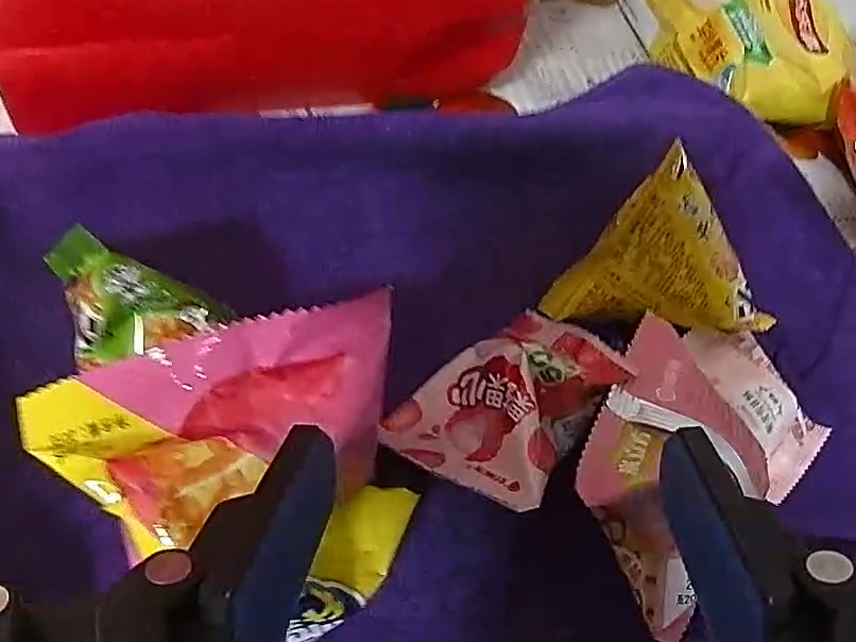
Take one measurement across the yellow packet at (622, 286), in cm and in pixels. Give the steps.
Physical size: about 6.6 cm
Edges: (558, 320), (725, 234)
Apparent size = sqrt((725 - 558)^2 + (320 - 234)^2) = 188 px
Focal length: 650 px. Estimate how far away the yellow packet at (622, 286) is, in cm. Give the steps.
Depth = focal length * physical size / apparent size = 650 * 6.6 / 188 = 22.8 cm
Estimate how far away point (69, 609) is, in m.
0.066
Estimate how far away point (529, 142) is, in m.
0.256
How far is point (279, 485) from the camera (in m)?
0.094
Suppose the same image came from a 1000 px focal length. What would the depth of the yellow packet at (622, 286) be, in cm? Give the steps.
Depth = focal length * physical size / apparent size = 1000 * 6.6 / 188 = 35.1 cm
